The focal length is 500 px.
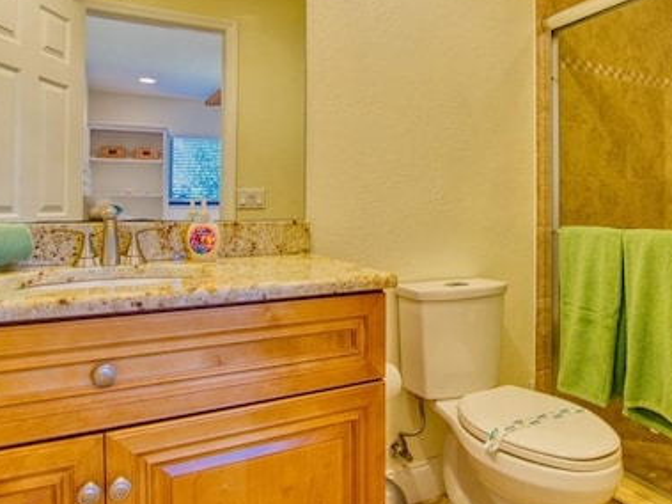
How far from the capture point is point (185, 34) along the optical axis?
54.7 inches

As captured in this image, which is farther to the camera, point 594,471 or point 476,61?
point 476,61

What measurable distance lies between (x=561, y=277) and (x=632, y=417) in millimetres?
522

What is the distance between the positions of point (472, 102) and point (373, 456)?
1266 mm

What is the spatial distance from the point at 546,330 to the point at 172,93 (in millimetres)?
1593

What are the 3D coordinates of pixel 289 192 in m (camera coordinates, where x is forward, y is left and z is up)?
(1.51, 0.13, 0.18)

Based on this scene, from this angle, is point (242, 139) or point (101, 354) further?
point (242, 139)

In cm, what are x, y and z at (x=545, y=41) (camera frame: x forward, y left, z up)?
(182, -83, 83)

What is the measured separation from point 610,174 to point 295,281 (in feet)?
5.28

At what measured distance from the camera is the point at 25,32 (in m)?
1.25

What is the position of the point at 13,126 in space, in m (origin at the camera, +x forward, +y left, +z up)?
(1.24, 0.76, 0.30)

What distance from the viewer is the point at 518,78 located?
1.81m

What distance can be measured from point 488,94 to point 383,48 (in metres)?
0.46

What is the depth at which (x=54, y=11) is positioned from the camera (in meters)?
1.27

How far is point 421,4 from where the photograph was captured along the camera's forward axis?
1620 millimetres

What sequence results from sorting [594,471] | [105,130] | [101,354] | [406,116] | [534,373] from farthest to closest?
[534,373]
[406,116]
[105,130]
[594,471]
[101,354]

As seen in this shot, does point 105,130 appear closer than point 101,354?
No

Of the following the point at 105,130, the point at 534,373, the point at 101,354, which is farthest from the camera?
the point at 534,373

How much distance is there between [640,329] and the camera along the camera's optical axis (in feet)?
5.00

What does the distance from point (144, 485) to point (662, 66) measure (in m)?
2.27

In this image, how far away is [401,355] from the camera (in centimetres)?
167

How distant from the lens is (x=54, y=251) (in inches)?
50.2

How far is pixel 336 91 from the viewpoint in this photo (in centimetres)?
153
